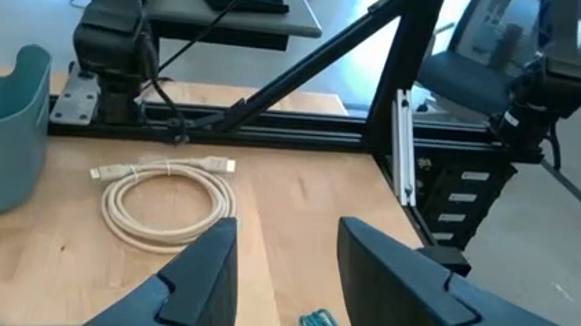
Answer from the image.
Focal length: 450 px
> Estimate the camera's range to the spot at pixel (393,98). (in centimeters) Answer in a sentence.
The spot at pixel (393,98) appears at a camera distance of 62.0 cm.
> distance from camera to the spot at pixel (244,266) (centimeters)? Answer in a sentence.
Along the camera's viewing axis, the spot at pixel (244,266) is 44.2 cm out.
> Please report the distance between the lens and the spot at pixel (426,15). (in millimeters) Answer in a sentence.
Measured from the camera, the spot at pixel (426,15) is 558 mm away.
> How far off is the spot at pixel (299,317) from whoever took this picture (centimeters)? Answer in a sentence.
The distance between the lens and the spot at pixel (299,317) is 40.8 cm.
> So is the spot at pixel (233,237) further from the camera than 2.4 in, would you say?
Yes
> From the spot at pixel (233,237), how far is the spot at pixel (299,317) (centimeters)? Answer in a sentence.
The 3D distance between the spot at pixel (233,237) and the spot at pixel (299,317) comes to 33.9 cm.
